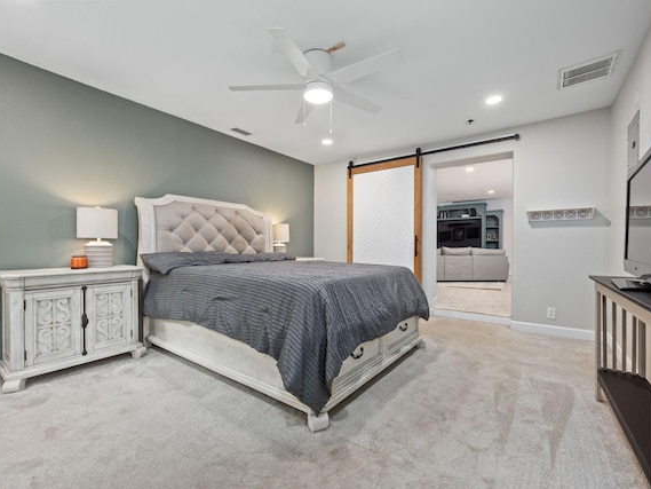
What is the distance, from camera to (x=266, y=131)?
405cm

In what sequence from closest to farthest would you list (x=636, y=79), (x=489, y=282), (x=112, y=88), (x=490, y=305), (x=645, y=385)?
1. (x=645, y=385)
2. (x=636, y=79)
3. (x=112, y=88)
4. (x=490, y=305)
5. (x=489, y=282)

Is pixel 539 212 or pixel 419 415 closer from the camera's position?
pixel 419 415

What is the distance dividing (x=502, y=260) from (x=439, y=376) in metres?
6.57

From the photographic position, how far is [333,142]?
4.45 meters

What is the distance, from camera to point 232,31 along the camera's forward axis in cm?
216

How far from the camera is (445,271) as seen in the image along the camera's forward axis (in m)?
7.99

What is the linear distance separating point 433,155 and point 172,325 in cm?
392

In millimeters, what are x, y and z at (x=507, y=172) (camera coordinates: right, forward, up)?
(4089, 6716, 1615)

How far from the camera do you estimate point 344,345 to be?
1.83m

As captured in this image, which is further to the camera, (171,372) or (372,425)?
(171,372)

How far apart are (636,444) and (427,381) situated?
1.19 meters

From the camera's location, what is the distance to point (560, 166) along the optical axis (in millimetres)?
3439

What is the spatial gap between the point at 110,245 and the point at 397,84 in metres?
3.04

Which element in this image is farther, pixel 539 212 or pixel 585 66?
pixel 539 212

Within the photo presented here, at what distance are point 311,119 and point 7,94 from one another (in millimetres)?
2634

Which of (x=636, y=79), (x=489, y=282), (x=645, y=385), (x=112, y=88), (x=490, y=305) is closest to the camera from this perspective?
(x=645, y=385)

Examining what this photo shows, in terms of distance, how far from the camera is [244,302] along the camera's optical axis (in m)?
2.07

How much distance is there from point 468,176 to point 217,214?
5.91m

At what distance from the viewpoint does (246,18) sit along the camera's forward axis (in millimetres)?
2041

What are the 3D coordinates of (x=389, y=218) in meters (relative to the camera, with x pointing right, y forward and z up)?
(1.02, 4.79, 0.41)

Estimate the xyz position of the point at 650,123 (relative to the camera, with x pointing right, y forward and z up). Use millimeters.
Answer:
(2273, 2056, 847)

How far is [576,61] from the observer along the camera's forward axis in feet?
7.85
